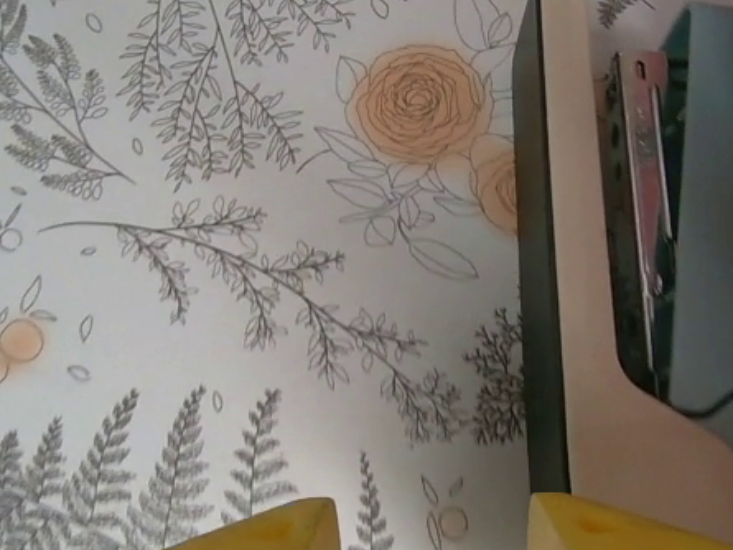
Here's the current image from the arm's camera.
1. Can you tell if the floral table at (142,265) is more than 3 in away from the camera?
yes
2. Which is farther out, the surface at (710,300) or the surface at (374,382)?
surface at (374,382)
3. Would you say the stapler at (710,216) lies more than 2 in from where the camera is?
yes
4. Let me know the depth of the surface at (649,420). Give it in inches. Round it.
5
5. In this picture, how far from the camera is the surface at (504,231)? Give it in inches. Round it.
7
